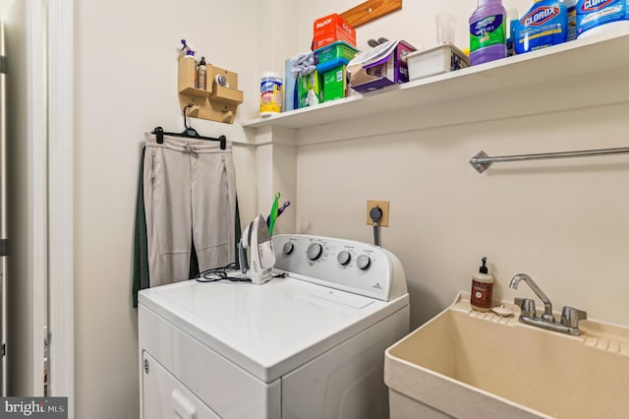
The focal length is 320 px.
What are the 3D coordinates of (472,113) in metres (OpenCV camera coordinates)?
(0.54, -0.33, 1.09)

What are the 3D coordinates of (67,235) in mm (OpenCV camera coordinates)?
(-853, 90, 1090)

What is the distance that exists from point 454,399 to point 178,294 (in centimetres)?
88

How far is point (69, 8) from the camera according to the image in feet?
3.50

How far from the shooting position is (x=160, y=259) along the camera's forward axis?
1272 mm

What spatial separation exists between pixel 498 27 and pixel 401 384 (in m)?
0.96

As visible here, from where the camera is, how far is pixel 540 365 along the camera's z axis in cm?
89

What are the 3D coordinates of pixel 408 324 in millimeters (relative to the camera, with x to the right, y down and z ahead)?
(322, 393, 1084)

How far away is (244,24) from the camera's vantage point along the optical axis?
162 cm

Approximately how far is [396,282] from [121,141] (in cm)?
115

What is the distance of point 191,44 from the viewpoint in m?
1.41

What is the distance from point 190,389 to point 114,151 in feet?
2.95

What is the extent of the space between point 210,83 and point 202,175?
0.41 metres

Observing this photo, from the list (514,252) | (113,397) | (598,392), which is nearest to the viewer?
(598,392)

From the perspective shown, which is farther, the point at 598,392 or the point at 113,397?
the point at 113,397

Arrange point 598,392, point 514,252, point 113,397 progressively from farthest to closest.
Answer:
point 113,397, point 514,252, point 598,392

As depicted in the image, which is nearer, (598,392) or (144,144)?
(598,392)

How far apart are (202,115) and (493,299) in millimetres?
1383

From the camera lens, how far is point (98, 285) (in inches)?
46.7

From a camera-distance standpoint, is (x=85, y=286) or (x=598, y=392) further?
(x=85, y=286)

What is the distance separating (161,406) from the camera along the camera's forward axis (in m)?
0.97

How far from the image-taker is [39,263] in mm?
1095

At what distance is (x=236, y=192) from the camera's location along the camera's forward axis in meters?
1.58
